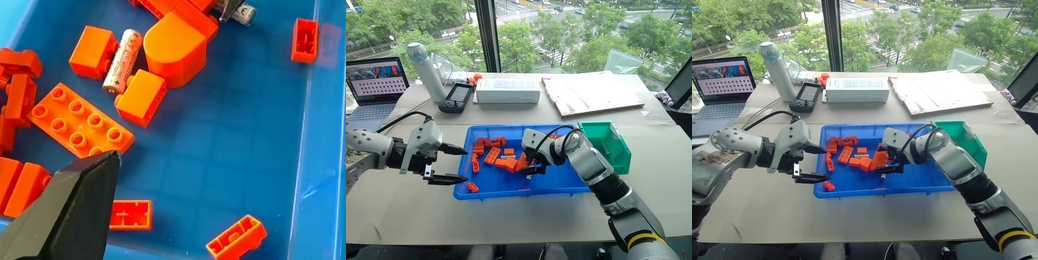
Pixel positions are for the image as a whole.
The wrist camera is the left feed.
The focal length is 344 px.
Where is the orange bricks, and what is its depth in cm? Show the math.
Position in the image: (79, 121)
Edge pixels: (66, 148), (95, 107)
Span in the image = sqrt((95 - 66)**2 + (148 - 107)**2) = 50 px
Physical span ~ 2.8 cm
Depth = focal length * physical span / span in the image = 344 * 2.8 / 50 = 19.3 cm
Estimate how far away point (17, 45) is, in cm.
22.1
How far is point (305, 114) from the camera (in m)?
0.211
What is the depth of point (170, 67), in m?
0.195
